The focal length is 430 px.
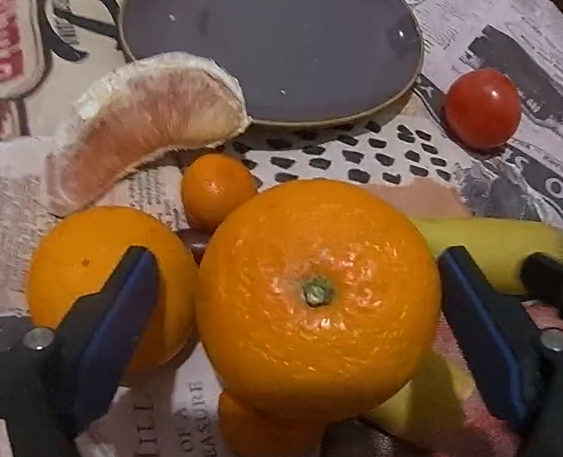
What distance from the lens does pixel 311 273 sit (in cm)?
9.7

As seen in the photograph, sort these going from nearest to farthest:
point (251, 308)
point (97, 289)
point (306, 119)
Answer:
point (251, 308) → point (97, 289) → point (306, 119)

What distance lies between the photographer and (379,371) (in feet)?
0.309

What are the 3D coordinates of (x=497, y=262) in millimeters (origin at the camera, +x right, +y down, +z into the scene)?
(92, 18, 168)

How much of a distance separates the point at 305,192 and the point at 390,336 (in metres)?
0.041

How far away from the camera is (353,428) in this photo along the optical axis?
0.496ft

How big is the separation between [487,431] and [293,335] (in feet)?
0.356

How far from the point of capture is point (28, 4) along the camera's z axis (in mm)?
242

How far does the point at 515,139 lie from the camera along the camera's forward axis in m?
0.251

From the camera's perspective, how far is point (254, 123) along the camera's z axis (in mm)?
198

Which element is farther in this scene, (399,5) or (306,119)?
(399,5)

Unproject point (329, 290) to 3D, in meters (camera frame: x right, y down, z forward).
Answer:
(0.010, 0.014, 0.095)

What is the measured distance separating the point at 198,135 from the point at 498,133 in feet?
0.554

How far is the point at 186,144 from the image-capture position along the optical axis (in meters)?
0.186

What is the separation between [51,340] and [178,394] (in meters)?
0.086

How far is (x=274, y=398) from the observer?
0.318ft

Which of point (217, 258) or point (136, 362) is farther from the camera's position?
point (136, 362)

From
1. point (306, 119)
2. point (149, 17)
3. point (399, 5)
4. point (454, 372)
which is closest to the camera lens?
point (454, 372)

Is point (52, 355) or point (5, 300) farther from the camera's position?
point (5, 300)

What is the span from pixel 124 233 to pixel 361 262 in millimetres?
83

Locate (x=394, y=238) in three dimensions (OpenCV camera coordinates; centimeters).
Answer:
(2.7, 0.3, 10.2)

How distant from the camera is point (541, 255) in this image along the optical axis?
139 millimetres

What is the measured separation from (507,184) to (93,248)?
0.221 meters
